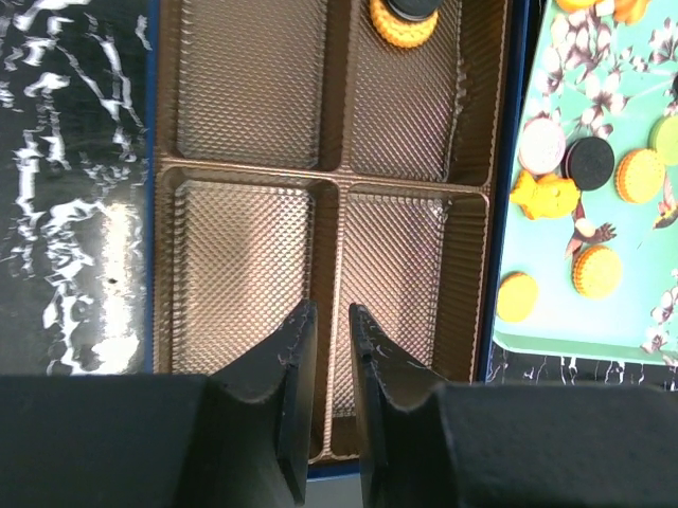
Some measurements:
If I tell a helper to swap the orange cookie @ (404, 34) with the black cookie @ (589, 158), in which direction would they carry the black cookie @ (589, 158) across the image, left or right?
Left
If you flipped this picture across its vertical axis, on which side of the orange cookie @ (404, 34) would the black cookie @ (589, 158) be: left or right?
Left
If the photo is revealed on screen with an upward wipe, which of the orange cookie @ (404, 34) or the black cookie @ (589, 158) shows up first?
The black cookie
